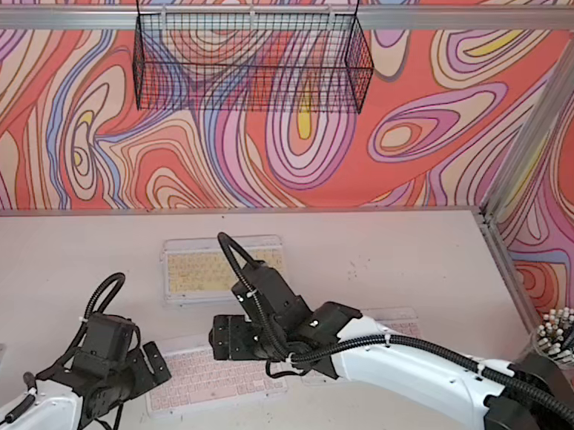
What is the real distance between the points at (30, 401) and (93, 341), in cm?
15.5
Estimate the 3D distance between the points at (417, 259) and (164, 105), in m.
0.613
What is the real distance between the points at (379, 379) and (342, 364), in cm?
4.3
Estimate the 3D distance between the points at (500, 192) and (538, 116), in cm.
19.4
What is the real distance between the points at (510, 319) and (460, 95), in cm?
44.6
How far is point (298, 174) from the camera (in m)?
1.195
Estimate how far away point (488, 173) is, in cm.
119.9
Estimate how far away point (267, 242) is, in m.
1.143
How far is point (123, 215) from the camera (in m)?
1.263
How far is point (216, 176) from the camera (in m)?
1.199
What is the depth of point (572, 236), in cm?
98.9
